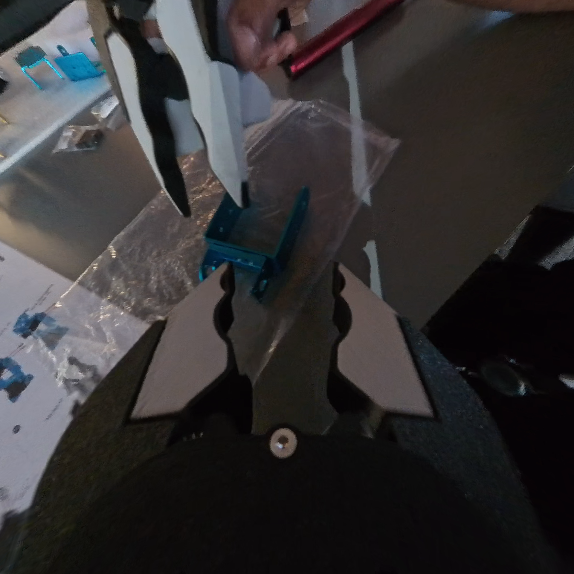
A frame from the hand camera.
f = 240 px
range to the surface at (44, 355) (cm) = 18.5
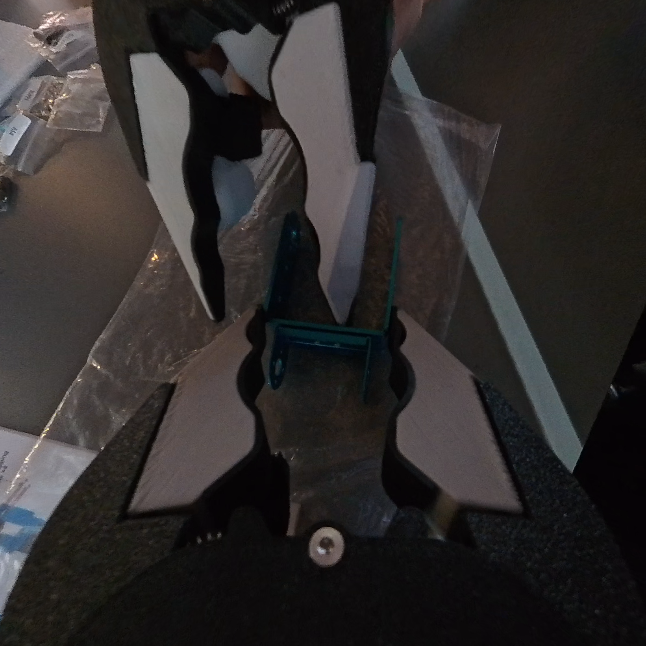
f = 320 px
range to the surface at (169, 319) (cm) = 17.9
